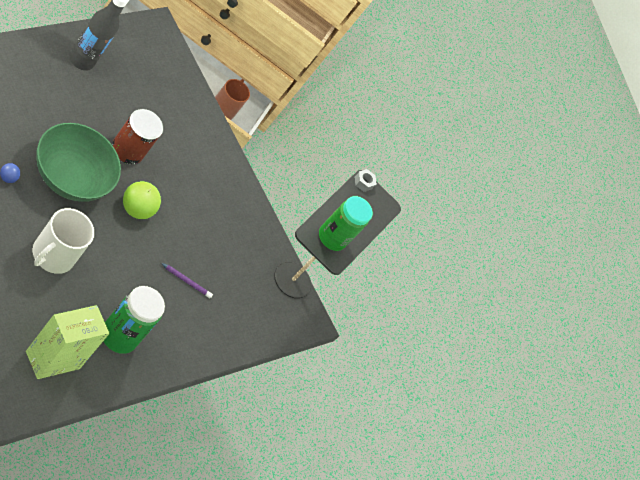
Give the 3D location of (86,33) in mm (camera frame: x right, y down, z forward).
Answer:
(-494, -437, 3779)

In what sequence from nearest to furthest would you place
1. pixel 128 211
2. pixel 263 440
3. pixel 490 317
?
1. pixel 128 211
2. pixel 263 440
3. pixel 490 317

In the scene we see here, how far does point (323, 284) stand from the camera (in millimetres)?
4676

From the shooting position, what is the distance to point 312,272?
4.679 metres

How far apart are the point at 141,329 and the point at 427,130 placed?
187.6cm

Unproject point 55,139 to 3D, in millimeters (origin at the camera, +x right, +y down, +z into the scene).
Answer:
(-546, -208, 3690)

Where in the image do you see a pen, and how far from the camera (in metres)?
(187, 280), 3.694 metres

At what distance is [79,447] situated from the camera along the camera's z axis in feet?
13.436

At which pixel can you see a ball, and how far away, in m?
[10,173], 3.587 m

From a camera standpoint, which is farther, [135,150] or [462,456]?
[462,456]

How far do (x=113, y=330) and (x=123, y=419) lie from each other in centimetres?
74.1

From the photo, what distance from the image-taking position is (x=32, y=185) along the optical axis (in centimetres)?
364.2

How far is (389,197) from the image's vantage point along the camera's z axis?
3724 mm

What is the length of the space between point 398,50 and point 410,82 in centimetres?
11.2

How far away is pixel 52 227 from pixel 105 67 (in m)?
0.477

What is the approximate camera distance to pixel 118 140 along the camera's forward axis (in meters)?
3.753

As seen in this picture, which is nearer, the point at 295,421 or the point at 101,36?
the point at 101,36

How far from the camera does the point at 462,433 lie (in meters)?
4.647

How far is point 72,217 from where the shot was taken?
139.73 inches
